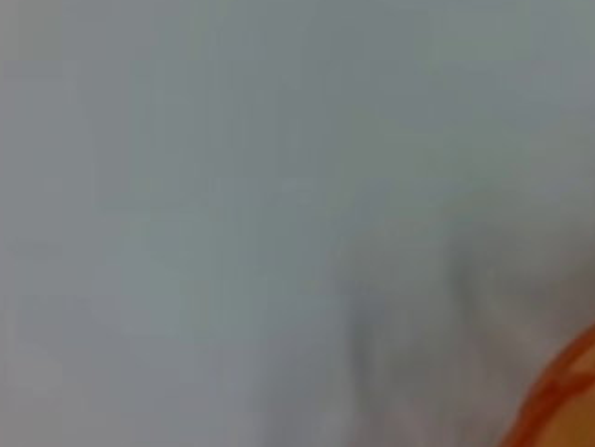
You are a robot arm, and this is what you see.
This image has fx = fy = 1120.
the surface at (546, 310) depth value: 23.1 cm
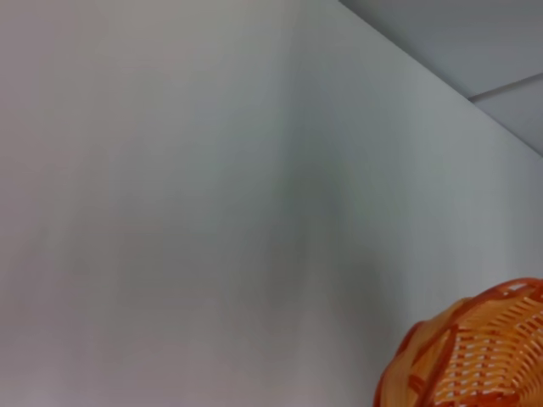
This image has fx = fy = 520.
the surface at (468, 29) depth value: 42.9 cm
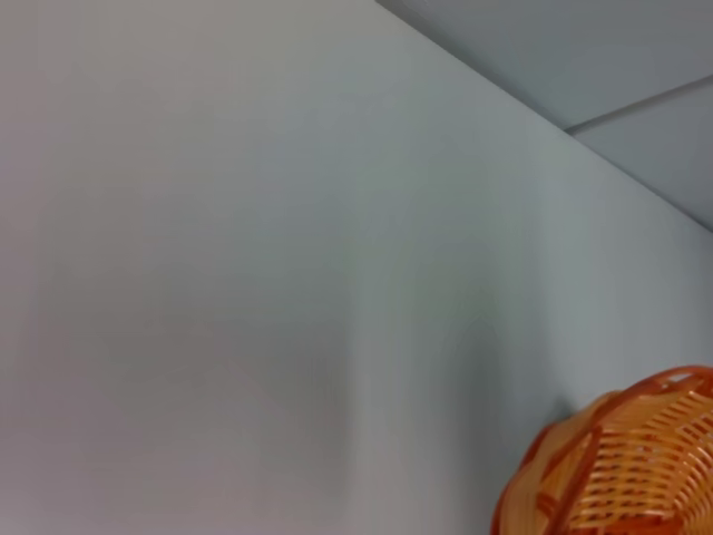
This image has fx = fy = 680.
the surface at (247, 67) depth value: 32.9 cm
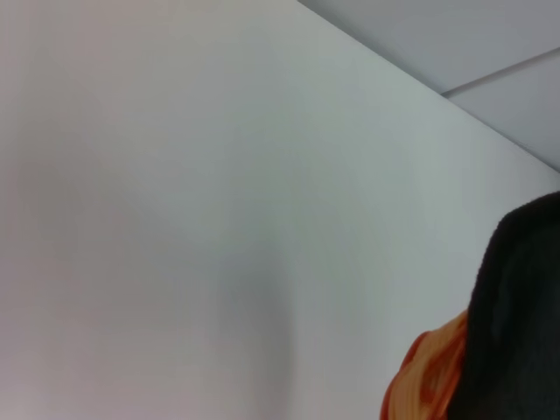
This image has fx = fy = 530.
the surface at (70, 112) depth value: 27.1 cm
